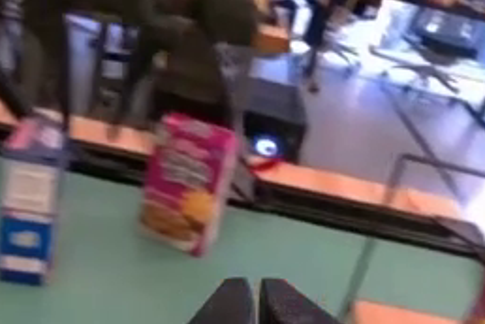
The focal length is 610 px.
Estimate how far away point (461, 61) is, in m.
4.183
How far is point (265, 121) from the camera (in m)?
2.161
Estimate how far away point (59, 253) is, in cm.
56.0
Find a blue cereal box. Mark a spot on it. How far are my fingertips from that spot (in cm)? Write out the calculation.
Where the fingertips would meet: at (268, 311), depth ~ 10.9 cm
Blue cereal box: at (34, 145), depth ~ 46.9 cm
Forward = object depth - fingertip depth = 46.9 - 10.9 = 36.0 cm
Right of the fingertips ~ -14.5 cm
Down from the fingertips ~ -6.6 cm
Distance = sqrt(forward**2 + right**2 + down**2) = sqrt(36.0**2 + (-14.5)**2 + (-6.6)**2) = 39.4 cm
